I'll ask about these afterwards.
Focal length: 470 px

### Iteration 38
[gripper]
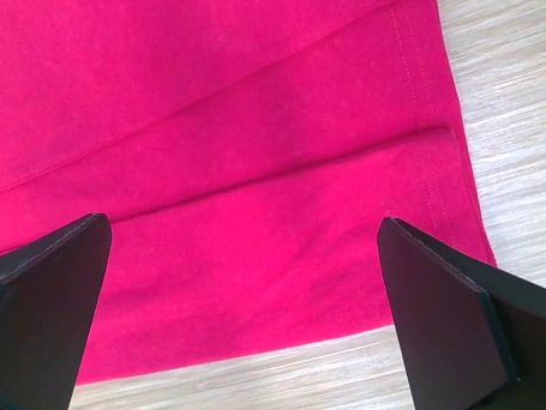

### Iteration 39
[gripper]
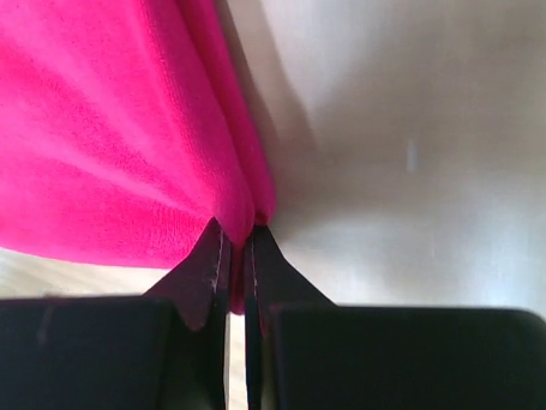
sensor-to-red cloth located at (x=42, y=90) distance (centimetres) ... 14.7
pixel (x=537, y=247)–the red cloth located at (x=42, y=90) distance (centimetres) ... 14.8
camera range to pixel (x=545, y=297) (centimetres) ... 11.6
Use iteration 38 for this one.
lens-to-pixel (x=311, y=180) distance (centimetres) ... 26.6
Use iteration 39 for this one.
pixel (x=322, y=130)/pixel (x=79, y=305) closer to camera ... pixel (x=79, y=305)
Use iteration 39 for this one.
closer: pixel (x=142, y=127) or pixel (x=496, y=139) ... pixel (x=496, y=139)
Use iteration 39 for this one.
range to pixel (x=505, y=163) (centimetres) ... 9.9
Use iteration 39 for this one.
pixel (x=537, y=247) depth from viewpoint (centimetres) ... 10.8
